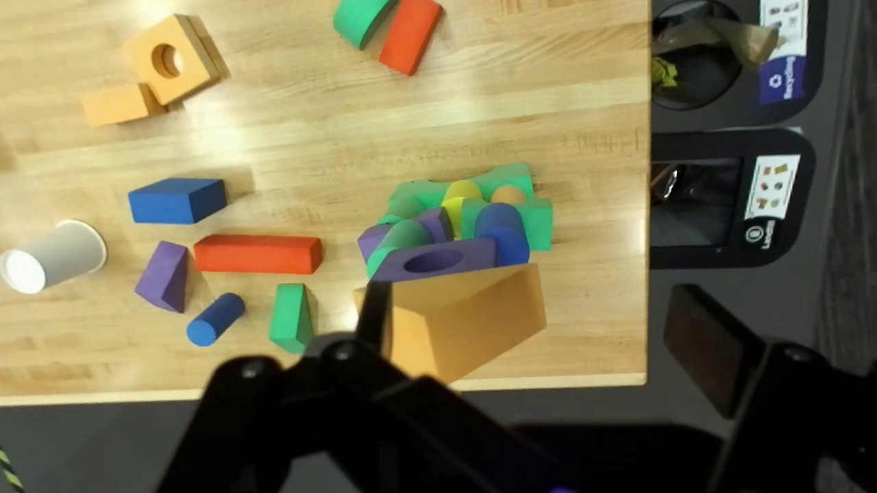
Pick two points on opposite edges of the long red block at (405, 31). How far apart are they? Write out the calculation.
Actual size: about 4.1 cm
Edges: (391, 25), (428, 41)
Size in the image = sqrt((428 - 391)^2 + (41 - 25)^2) = 40 px
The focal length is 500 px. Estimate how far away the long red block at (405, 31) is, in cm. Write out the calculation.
Depth = focal length * actual size / size in the image = 500 * 4.1 / 40 = 51.2 cm
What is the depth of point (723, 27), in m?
0.937
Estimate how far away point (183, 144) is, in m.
0.625
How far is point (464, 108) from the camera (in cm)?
56.7
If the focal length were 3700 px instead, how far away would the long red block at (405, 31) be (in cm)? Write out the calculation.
Depth = focal length * actual size / size in the image = 3700 * 4.1 / 40 = 379.2 cm
